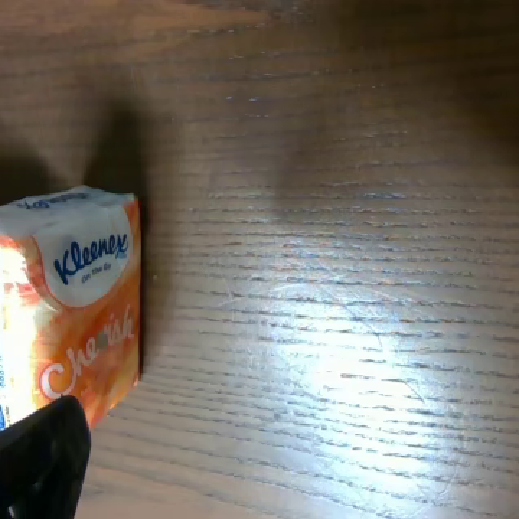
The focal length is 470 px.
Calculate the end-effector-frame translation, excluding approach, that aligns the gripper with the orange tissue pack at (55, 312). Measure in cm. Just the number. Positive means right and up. [-6.7, +0.7]
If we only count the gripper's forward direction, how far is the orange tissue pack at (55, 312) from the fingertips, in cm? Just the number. 3.3
